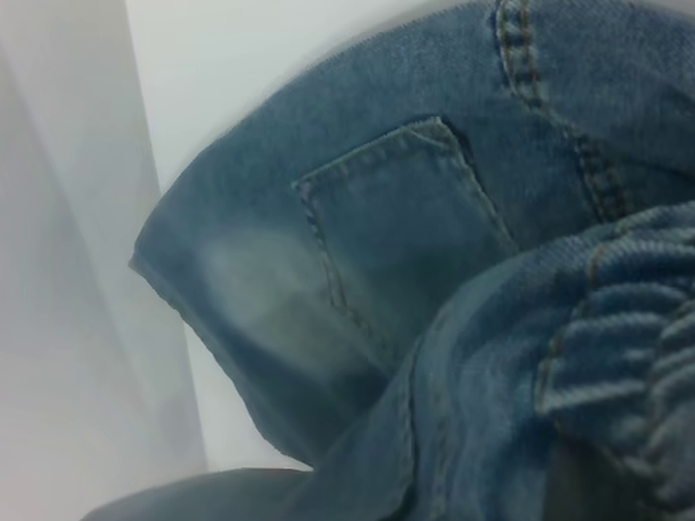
What's the depth of the point at (588, 448) in this frame? (in millimetres)
=> 119 millimeters from the camera.
What's the distance from my viewpoint to the point at (603, 472)? (in millimetres)
=> Maybe 111 millimeters.
Which is the more faraway one, the point at (619, 510) or the point at (143, 464)?
=> My answer is the point at (143, 464).
what is distance between the point at (588, 448) and the point at (619, 510)
(in millimetres)
=> roughly 19 millimeters
